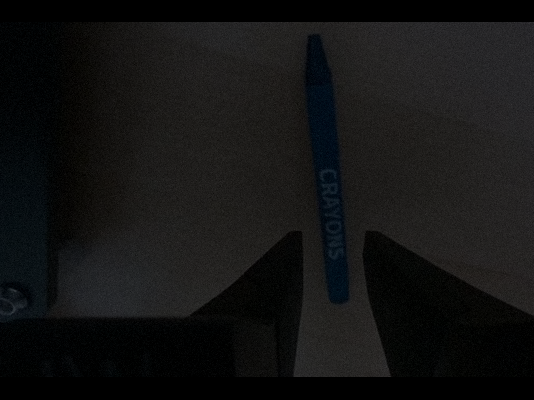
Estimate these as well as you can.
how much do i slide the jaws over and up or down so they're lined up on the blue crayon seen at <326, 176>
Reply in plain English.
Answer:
Jog 0.2 cm left and 2.3 cm up.
